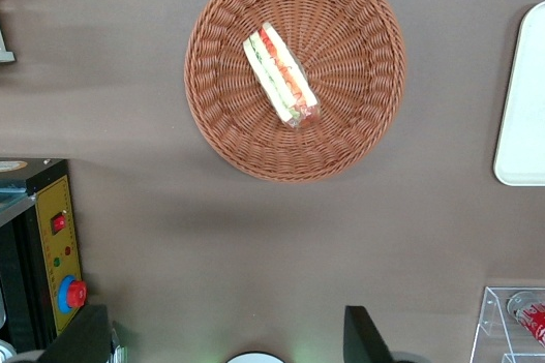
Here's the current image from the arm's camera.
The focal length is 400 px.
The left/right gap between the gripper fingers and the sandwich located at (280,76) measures four centimetres right.
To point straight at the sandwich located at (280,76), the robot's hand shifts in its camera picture up.
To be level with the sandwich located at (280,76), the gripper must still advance thirty-five centimetres.
